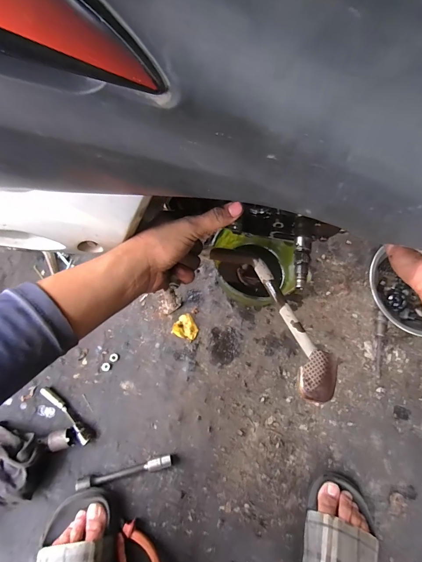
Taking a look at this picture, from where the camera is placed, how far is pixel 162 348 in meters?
0.596

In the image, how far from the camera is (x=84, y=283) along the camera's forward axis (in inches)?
10.24

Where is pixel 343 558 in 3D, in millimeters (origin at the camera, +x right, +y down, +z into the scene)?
(192, 401, 437)

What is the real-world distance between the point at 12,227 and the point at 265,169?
0.760ft

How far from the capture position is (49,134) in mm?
156

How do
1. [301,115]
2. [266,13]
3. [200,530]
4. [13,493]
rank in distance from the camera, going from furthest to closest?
[200,530], [13,493], [301,115], [266,13]

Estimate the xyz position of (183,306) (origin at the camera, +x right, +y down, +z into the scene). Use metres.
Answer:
(-0.057, 0.053, 0.627)

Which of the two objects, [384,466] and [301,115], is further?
[384,466]

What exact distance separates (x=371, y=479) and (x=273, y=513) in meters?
0.184

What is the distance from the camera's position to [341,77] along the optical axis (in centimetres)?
14.3

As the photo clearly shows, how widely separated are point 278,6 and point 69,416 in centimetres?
60.5

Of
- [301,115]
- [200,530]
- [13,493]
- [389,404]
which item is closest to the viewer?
[301,115]

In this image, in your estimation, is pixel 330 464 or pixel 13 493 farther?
pixel 330 464

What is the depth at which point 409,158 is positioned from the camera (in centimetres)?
17.1

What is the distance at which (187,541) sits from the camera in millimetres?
502

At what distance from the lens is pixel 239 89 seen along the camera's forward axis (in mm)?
144

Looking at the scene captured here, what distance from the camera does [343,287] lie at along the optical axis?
65.0 cm

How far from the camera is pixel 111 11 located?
11.5cm

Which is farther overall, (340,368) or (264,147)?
(340,368)

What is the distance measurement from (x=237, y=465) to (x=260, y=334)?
0.237m

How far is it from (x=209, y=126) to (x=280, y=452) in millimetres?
561

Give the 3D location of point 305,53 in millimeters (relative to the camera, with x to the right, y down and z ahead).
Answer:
(42, -103, 137)

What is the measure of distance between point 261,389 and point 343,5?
552mm
